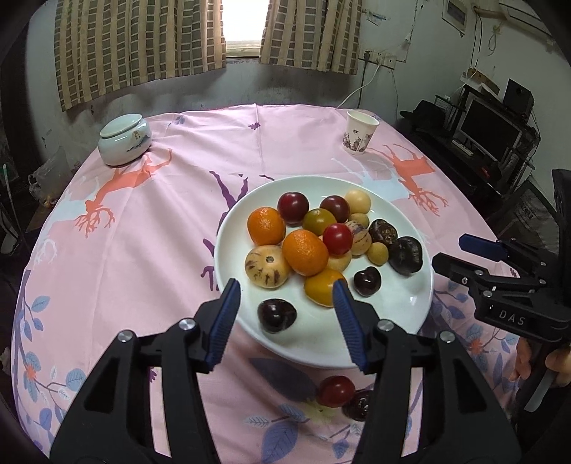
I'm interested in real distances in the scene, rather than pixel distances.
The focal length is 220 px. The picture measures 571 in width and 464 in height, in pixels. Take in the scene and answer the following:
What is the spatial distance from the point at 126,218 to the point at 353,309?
0.332m

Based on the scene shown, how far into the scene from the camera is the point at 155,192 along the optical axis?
0.307m

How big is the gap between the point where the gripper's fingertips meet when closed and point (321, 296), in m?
0.081

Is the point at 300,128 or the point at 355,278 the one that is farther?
the point at 300,128

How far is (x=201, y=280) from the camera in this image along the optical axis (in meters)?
0.225

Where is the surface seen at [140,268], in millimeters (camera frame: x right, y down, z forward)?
(-178, 52, 223)

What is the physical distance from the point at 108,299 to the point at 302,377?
23.3 cm

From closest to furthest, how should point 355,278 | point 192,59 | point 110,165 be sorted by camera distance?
point 355,278 → point 110,165 → point 192,59

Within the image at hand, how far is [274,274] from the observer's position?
0.203m

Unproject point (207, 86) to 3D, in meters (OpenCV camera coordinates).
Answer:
(-0.373, -0.673, 0.850)

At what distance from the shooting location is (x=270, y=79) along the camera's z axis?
2.954 ft

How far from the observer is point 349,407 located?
13.7 cm

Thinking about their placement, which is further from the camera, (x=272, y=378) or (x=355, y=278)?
(x=355, y=278)

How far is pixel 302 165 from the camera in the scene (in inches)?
15.59

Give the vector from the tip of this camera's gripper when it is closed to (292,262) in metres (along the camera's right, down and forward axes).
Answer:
(0.006, -0.002, 0.065)

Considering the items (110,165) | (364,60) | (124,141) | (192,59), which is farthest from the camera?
(364,60)

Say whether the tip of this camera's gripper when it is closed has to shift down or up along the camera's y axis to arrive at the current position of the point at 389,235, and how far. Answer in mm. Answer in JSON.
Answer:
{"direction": "up", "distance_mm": 24}

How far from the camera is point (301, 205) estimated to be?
266 millimetres

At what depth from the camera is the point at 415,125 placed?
3.321 ft

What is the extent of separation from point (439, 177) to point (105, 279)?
2.115 ft

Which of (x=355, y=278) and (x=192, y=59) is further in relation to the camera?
(x=192, y=59)

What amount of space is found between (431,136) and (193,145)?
114.3 centimetres

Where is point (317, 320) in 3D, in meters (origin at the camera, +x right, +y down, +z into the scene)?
(0.032, 0.094, 0.205)

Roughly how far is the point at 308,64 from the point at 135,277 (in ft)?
3.163

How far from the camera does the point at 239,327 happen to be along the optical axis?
196 millimetres

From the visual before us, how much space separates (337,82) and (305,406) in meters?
1.257

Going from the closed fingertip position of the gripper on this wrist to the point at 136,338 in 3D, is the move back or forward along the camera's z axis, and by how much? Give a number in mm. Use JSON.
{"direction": "back", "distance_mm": 68}
